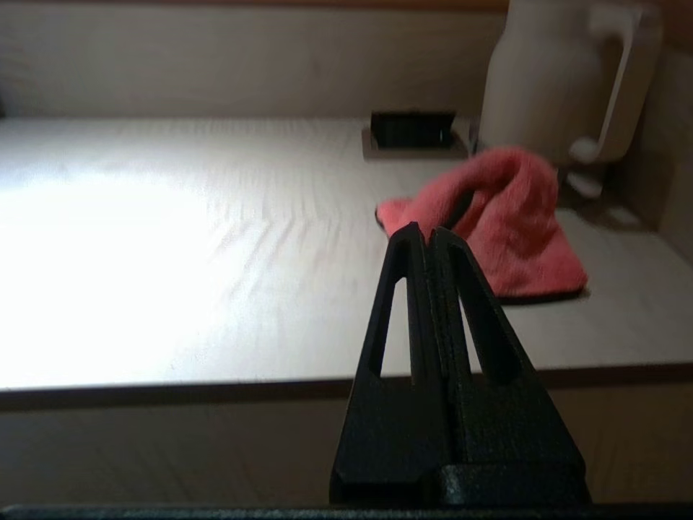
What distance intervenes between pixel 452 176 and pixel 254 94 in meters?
0.443

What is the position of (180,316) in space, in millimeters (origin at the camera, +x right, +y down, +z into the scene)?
(-116, 40, 339)

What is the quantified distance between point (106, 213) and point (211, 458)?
0.913ft

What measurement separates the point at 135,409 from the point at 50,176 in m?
0.379

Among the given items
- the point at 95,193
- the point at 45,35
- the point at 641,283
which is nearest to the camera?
the point at 641,283

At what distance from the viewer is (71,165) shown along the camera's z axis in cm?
58.3

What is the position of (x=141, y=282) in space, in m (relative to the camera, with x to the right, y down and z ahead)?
(-0.156, 0.018, 0.375)

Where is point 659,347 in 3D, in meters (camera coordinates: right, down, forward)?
(0.212, 0.059, 0.292)

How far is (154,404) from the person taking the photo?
0.954ft

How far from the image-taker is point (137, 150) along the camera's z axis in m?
0.623

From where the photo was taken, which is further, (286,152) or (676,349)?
(286,152)

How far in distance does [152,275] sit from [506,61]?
37.1 centimetres

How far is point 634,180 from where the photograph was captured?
44.4cm

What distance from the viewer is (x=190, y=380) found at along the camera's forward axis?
0.288 meters

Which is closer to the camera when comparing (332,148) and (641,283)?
(641,283)

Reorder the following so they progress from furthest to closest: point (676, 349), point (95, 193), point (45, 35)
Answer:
point (45, 35) → point (95, 193) → point (676, 349)

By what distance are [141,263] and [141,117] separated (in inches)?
16.61

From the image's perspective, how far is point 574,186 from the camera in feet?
1.420

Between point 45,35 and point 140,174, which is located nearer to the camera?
point 140,174

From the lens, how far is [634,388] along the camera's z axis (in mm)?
289

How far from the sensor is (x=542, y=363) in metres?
0.286

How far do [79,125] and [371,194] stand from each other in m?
0.476

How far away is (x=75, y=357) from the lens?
12.09 inches
